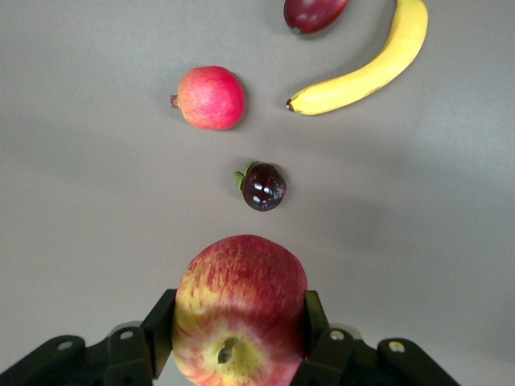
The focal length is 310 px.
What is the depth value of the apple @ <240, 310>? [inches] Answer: I'd estimate 4.8 in.
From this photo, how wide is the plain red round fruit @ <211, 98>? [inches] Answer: My estimate is 3.1 in.
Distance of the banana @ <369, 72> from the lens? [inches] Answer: Depth: 13.9 in.
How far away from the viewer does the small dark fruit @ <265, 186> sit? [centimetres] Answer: About 38.8 cm from the camera.
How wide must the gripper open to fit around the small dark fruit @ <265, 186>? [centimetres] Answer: Maybe 5.5 cm.
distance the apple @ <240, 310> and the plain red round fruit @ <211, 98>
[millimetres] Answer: roughly 275 mm
